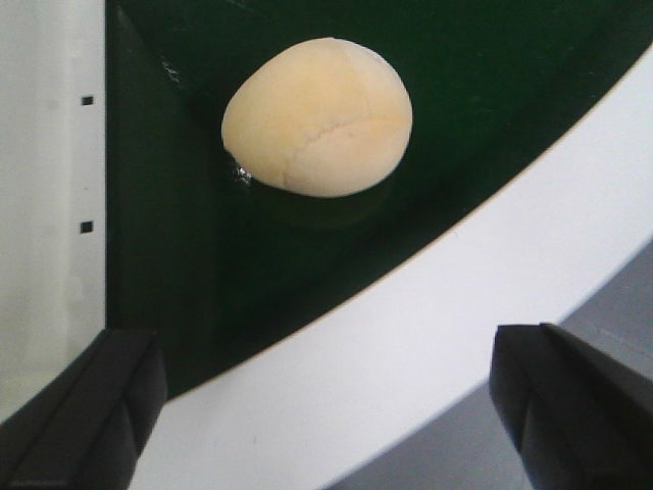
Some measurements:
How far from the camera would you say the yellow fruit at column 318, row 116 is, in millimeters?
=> 222 mm.
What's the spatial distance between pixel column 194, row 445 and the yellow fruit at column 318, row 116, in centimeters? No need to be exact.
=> 16 cm.
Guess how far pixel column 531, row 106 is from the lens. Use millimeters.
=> 295 mm.
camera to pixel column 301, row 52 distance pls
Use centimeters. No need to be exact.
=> 24 cm.
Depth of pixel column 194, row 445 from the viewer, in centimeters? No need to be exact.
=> 23 cm.
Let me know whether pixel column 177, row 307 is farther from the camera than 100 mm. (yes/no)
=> Yes.
